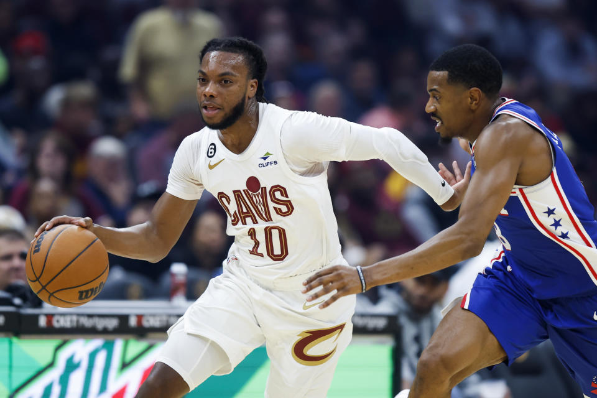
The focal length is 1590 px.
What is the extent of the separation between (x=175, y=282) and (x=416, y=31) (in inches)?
533

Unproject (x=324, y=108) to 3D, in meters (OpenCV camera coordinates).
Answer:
(0.32, -1.09, 19.11)

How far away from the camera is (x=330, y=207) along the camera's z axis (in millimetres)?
8219

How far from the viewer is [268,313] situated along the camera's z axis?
809 cm

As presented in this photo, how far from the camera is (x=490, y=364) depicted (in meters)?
8.00

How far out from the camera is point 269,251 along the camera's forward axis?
26.6ft

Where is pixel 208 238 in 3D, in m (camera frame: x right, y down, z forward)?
(-0.77, 0.34, 13.56)

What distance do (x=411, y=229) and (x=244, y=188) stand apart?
8498 mm

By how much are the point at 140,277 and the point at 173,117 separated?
5462 millimetres

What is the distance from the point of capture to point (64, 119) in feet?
56.7

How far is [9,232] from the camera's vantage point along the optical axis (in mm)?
10852

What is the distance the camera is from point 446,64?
7.78 metres

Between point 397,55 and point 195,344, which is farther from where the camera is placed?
point 397,55

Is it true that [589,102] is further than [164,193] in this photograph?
Yes

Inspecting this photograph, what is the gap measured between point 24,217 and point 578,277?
7816 mm

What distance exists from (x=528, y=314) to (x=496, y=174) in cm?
114

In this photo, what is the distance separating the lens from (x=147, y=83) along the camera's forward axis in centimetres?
1872

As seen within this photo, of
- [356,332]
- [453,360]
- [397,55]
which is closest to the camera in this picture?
[453,360]

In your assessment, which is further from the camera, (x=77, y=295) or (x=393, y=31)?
(x=393, y=31)

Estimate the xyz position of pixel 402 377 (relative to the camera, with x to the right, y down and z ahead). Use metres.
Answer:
(0.70, 1.20, 10.62)

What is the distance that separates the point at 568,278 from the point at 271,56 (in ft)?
41.4

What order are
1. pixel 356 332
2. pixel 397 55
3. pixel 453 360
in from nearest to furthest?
pixel 453 360, pixel 356 332, pixel 397 55

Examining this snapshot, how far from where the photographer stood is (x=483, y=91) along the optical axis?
781cm
